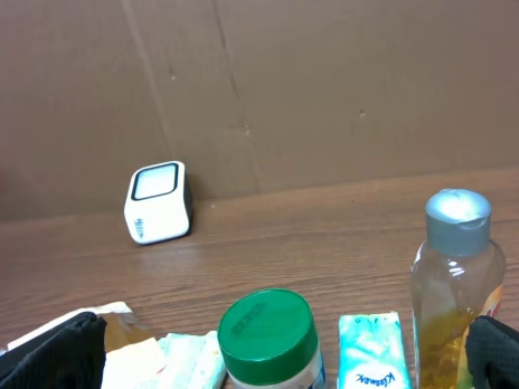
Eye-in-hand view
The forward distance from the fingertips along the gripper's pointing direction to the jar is ninety-nine millimetres.
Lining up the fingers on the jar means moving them seventeen millimetres to the left and one hundred four millimetres down.
